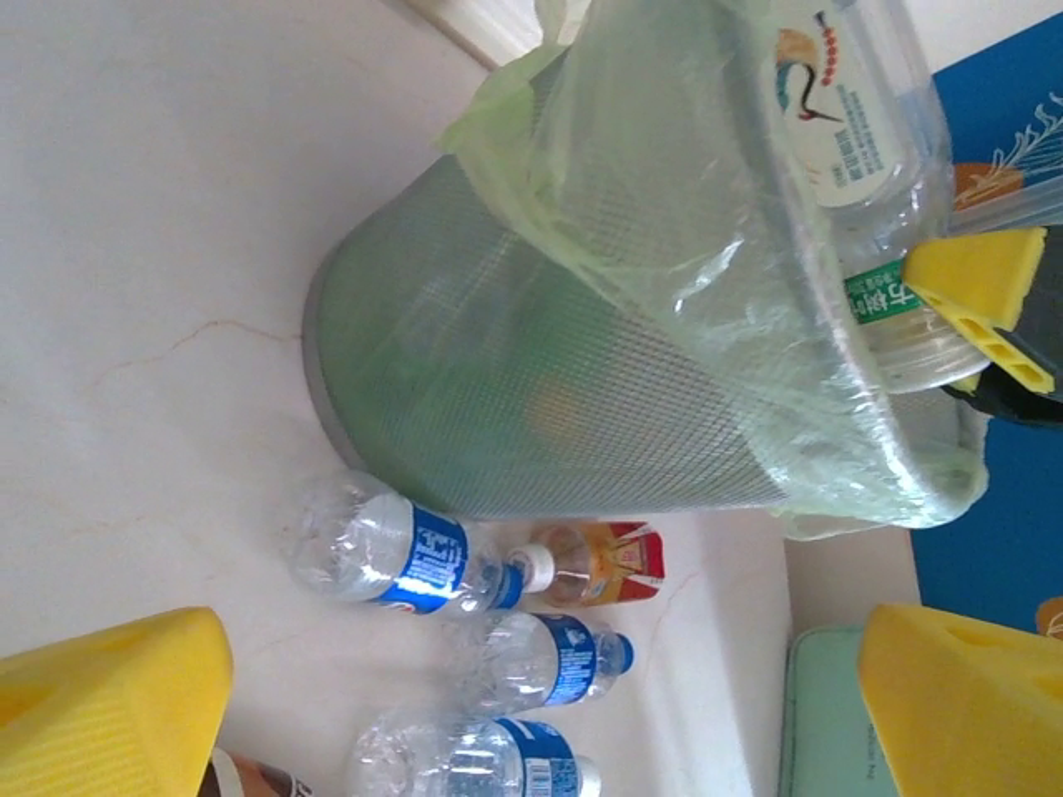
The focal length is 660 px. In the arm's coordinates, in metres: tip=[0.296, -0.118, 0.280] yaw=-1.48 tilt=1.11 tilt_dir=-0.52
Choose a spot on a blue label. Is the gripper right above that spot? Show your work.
Blue label: pixel (429, 580)
Spot straight below the gripper: (51, 652)
Error right in the image ≈ 0.145 m
Error up in the image ≈ 0.034 m
Image right, in the arm's axes = (cos(yaw), sin(yaw)) = (cos(-1.48), sin(-1.48)) = (0.091, -0.996)
Image up, in the arm's axes = (-sin(yaw), cos(yaw)) = (0.996, 0.091)
Move = error right · image right + error up · image up = 0.145 · (0.091, -0.996) + 0.034 · (0.996, 0.091) = (0.047, -0.141) m
New position = tip + move = (0.296, -0.118) + (0.047, -0.141) = (0.343, -0.259) m
Distance to move = √(0.047² + (-0.141)²) = 0.149 m
Lined up (within 0.02 m)? 0.149 ≥ 0.02, so no
